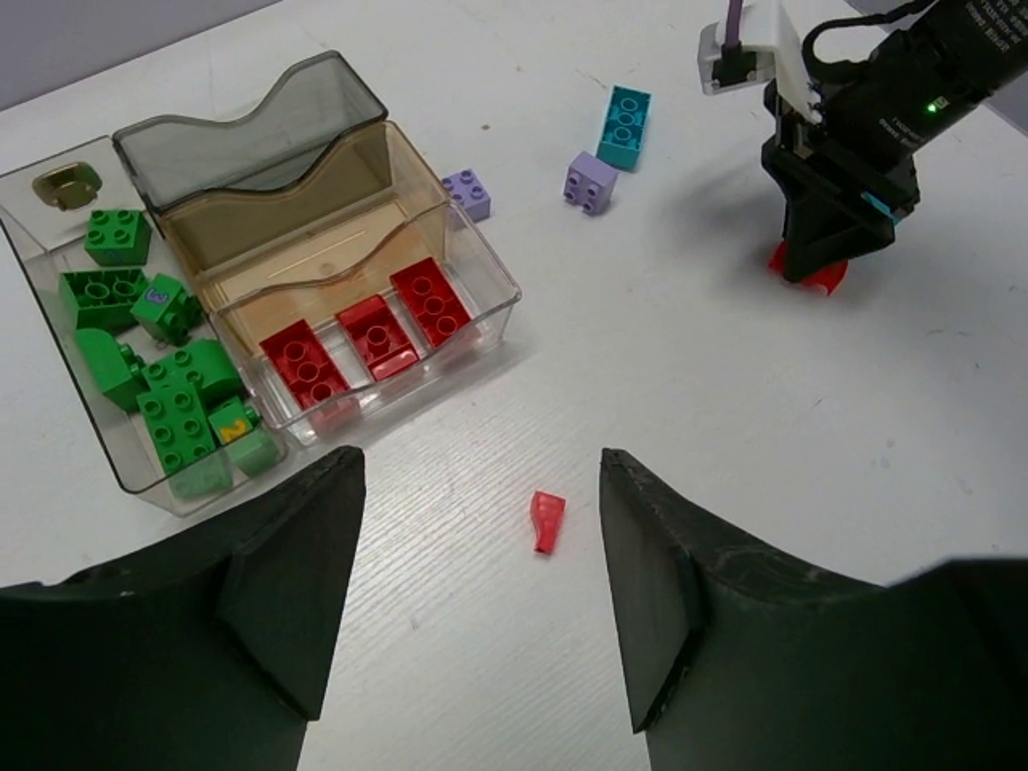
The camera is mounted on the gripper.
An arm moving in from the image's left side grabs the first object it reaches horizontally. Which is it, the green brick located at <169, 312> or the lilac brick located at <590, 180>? the green brick
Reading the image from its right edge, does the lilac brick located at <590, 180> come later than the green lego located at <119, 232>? no
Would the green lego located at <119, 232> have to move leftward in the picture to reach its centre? no
